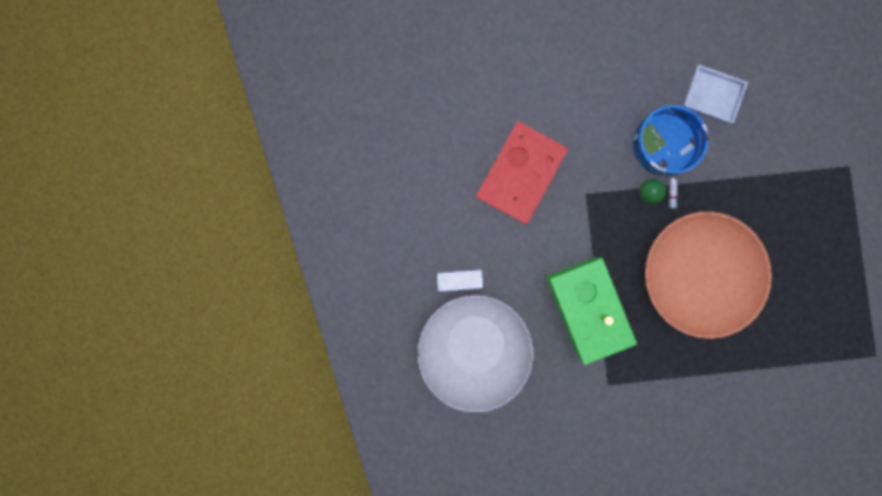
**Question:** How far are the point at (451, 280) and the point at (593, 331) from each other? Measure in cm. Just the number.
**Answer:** 22.7

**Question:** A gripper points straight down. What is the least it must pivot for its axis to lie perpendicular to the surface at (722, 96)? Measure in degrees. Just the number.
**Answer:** 0

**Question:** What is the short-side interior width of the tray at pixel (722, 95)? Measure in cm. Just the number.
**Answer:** 6.3

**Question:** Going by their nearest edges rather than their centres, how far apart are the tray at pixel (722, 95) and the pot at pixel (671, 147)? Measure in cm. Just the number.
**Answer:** 1.3

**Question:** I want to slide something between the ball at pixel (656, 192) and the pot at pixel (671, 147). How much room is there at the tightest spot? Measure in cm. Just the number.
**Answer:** 1.0

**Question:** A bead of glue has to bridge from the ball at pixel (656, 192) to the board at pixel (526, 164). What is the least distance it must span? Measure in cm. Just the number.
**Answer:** 12.6

